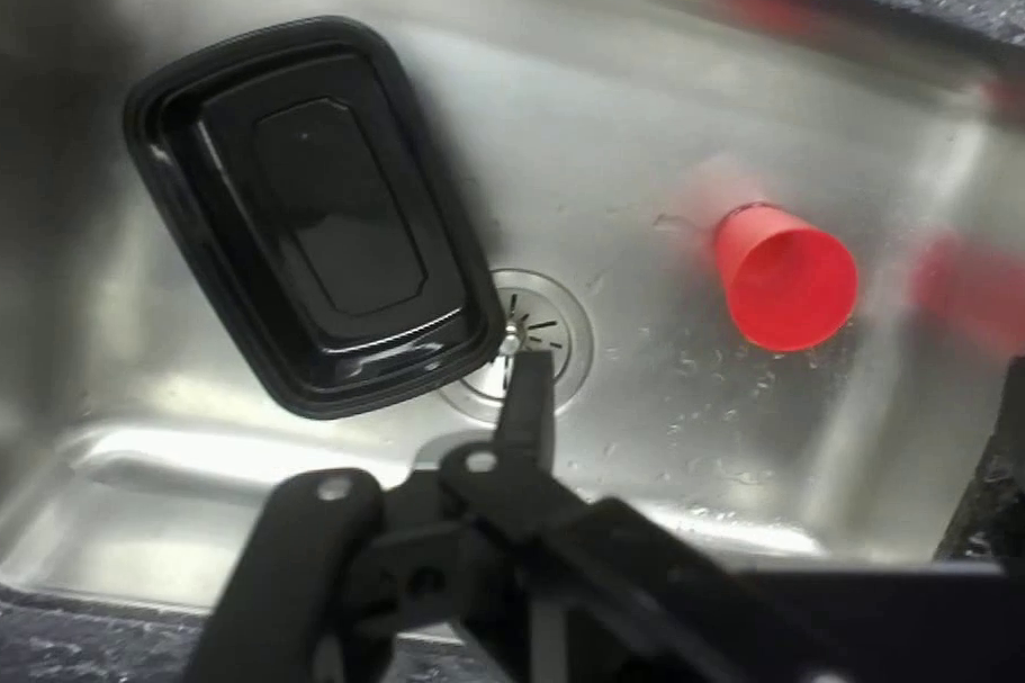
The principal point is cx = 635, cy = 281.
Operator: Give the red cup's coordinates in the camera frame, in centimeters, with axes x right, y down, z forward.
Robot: (9.1, -0.3, 47.5)
